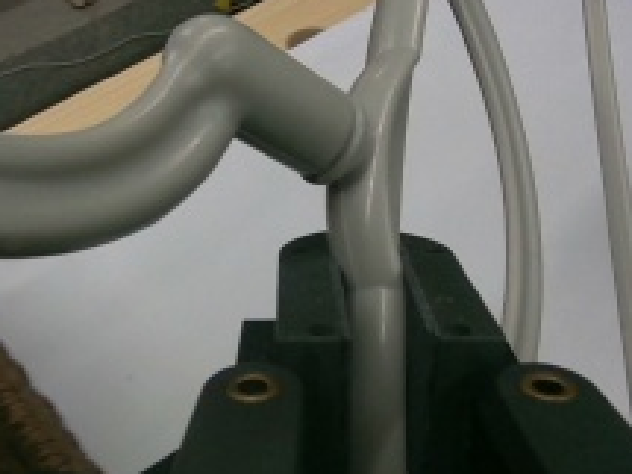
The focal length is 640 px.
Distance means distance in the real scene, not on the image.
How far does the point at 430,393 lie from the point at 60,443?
17.1cm

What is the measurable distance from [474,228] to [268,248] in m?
0.136

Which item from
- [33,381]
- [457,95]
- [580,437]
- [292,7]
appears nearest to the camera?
[580,437]

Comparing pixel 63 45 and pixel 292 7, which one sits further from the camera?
pixel 63 45

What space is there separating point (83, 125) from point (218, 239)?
17.6 cm

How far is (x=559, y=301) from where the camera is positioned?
0.386 m

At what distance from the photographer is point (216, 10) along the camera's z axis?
175.7 centimetres

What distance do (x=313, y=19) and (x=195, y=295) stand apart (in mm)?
331

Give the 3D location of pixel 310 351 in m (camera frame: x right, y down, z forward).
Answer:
(-0.001, 0.014, 0.077)

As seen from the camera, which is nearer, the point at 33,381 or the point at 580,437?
the point at 580,437

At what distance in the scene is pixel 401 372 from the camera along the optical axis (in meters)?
0.087

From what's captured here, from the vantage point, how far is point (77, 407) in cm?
33.7

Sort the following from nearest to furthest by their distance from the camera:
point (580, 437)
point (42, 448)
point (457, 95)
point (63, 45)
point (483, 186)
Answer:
point (580, 437), point (42, 448), point (483, 186), point (457, 95), point (63, 45)

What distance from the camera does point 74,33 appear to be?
168.3 cm

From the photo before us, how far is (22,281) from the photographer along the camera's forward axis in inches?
15.26

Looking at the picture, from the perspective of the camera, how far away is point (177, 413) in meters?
0.337

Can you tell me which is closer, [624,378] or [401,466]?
[401,466]

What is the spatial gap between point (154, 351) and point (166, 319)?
0.072 feet

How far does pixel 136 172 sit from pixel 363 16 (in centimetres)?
54.4

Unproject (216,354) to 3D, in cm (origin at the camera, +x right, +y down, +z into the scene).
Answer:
(-5.7, 6.6, 35.9)

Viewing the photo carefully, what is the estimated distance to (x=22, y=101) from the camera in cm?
151.0

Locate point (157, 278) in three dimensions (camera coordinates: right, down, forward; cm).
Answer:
(-9.8, 2.5, 39.1)

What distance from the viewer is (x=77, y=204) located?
0.210ft
